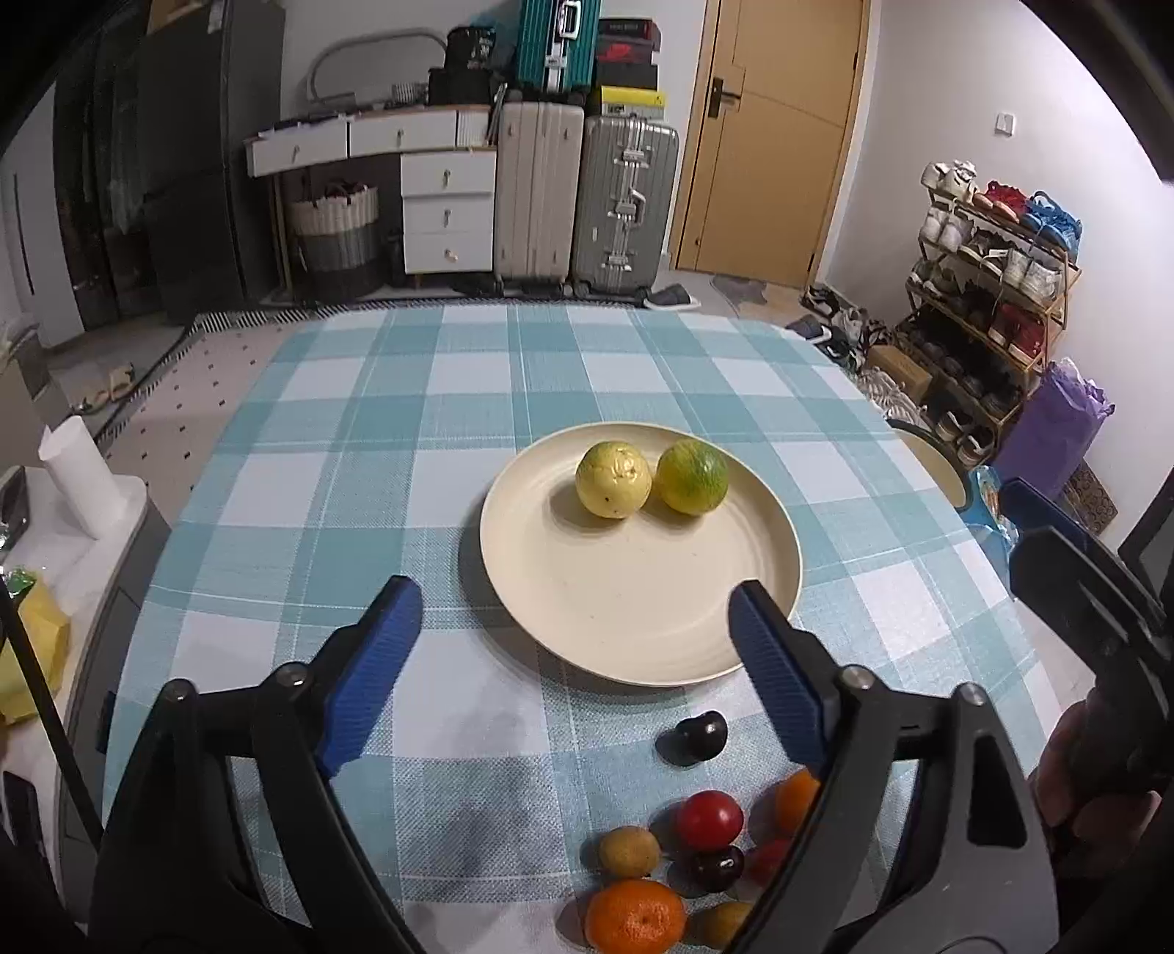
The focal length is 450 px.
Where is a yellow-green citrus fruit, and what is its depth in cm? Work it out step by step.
Location: (613, 478)
Opposite edges: (613, 441), (613, 518)
Apparent size = 518 - 441 = 77 px
True size ≈ 4.6 cm
Depth = focal length * true size / apparent size = 450 * 4.6 / 77 = 26.9 cm
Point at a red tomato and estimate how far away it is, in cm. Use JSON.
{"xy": [706, 820], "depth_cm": 13.8}
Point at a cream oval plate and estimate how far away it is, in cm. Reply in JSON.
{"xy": [629, 597], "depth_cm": 25.1}
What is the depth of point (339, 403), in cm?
36.2
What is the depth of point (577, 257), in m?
1.603
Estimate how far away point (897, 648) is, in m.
0.230
